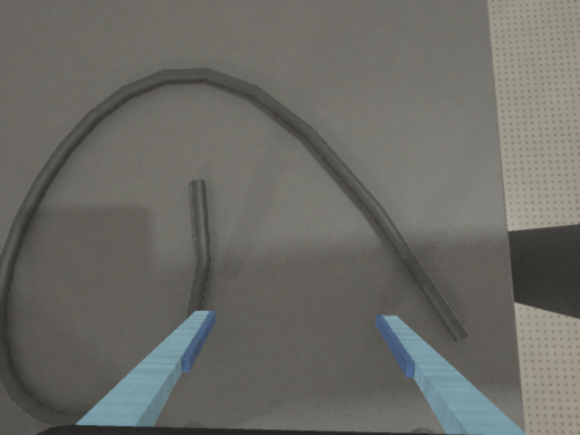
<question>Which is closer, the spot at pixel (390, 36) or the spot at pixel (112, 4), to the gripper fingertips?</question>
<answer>The spot at pixel (390, 36)</answer>
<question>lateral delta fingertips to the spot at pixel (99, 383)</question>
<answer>Left 83 mm</answer>
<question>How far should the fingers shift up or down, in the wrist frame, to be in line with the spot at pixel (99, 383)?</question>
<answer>Down 32 mm</answer>
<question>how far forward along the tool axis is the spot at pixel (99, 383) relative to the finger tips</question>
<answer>Around 7 mm</answer>
